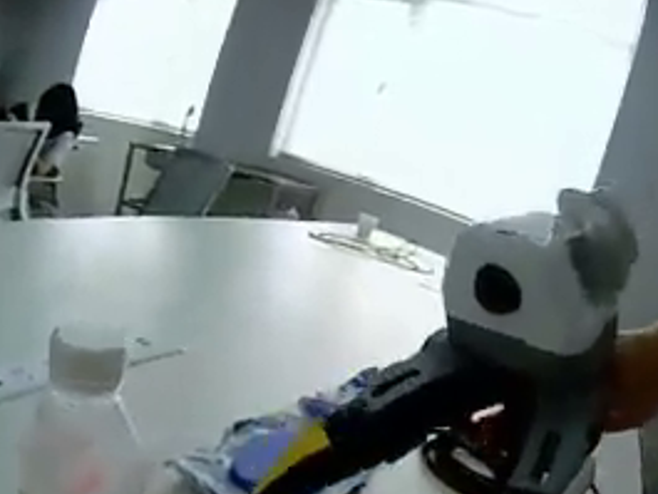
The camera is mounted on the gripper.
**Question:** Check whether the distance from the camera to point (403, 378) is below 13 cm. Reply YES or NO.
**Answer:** NO

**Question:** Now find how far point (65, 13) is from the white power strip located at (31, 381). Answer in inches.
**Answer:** 196.1

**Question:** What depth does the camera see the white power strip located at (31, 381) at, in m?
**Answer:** 0.432

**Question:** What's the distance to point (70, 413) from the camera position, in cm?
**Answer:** 18.2

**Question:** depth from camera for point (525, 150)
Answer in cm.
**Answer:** 243.1

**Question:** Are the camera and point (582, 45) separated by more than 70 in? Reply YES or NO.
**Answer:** YES

